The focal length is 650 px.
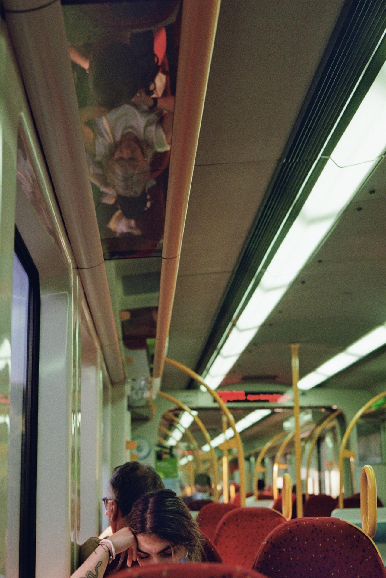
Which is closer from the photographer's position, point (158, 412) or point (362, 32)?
point (362, 32)

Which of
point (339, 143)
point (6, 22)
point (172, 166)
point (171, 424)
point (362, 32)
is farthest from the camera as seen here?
point (171, 424)

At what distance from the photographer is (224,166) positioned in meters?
3.75

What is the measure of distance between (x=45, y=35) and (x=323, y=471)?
19128mm

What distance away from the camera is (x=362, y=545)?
2111 millimetres

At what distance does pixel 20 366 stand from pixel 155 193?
97 centimetres

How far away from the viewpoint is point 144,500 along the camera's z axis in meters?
2.01

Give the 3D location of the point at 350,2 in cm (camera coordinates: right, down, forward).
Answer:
(62, -113, 257)

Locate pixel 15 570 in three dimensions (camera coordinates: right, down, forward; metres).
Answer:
(-0.72, 1.14, 2.64)

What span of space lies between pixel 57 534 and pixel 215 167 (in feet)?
7.01

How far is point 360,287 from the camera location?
22.7ft

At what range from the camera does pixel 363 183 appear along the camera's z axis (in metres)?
4.01

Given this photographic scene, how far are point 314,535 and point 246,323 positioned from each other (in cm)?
529

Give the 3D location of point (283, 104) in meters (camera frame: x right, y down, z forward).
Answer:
(0.44, -0.89, 3.15)

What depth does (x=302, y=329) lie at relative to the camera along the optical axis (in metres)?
8.63

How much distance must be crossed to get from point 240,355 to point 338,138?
257 inches

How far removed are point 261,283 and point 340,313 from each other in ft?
7.72

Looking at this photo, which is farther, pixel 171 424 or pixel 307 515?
pixel 171 424

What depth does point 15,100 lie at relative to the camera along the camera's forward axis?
1533mm

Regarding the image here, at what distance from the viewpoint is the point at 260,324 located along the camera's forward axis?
7574 mm

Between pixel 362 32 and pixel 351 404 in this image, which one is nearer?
pixel 362 32

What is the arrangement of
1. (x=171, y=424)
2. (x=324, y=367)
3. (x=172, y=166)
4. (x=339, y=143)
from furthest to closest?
(x=171, y=424) → (x=324, y=367) → (x=339, y=143) → (x=172, y=166)

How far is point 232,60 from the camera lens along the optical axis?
2.82m
